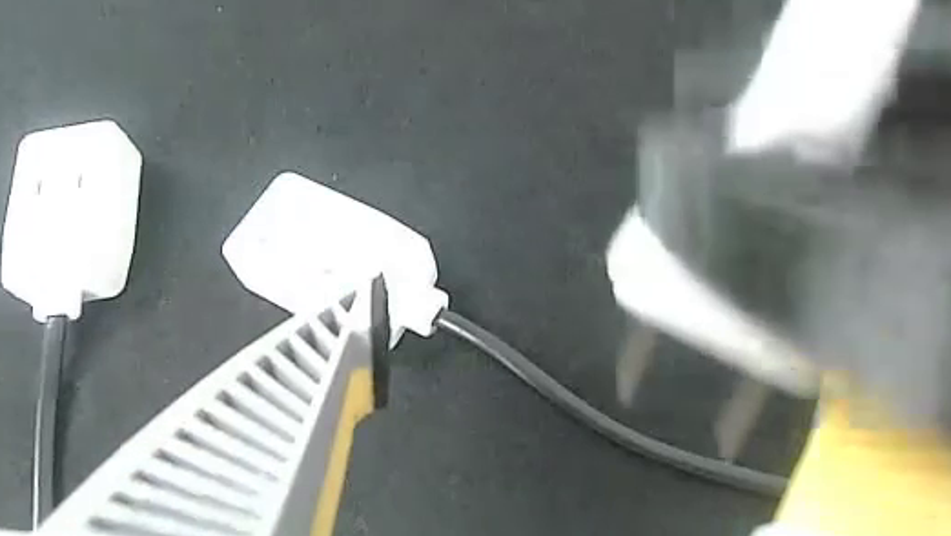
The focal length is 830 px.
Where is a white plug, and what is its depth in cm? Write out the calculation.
Position in the image: (70, 221)
Opposite edges: (60, 314), (79, 124)
Size in pixels = sqrt((79 - 60)^2 + (314 - 124)^2) = 191 px
Actual size ≈ 5.5 cm
Distance from the camera = focal length * actual size / size in pixels = 830 * 5.5 / 191 = 23.9 cm
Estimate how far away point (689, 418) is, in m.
0.194
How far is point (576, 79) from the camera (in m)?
0.256
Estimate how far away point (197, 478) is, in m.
0.087
